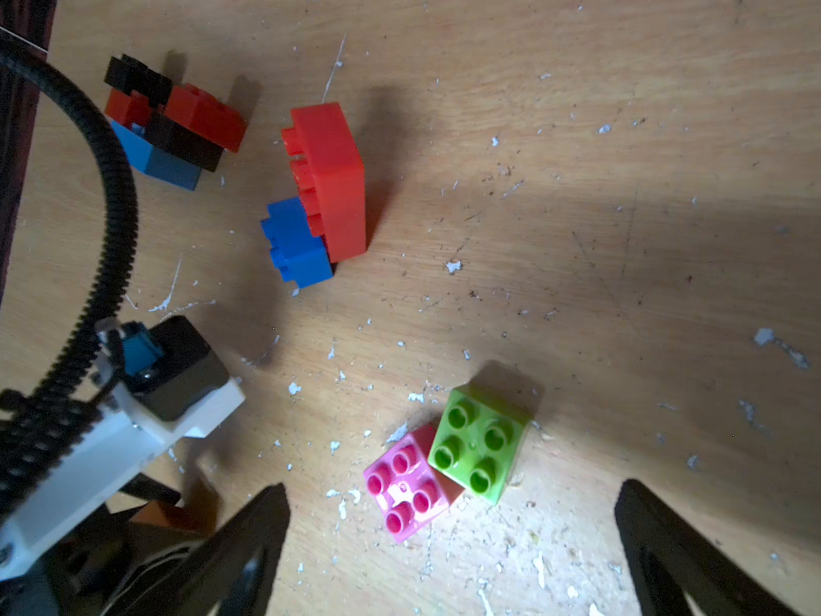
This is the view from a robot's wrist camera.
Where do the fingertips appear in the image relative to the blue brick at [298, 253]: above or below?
below

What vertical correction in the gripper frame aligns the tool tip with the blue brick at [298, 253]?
up by 4cm

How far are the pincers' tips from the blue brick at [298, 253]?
about 12cm

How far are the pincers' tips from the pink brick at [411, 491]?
about 5cm

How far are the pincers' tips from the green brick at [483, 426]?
about 4cm

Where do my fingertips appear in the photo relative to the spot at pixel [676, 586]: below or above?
above

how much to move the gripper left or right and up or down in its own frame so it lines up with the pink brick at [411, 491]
left by 1cm, then down by 4cm

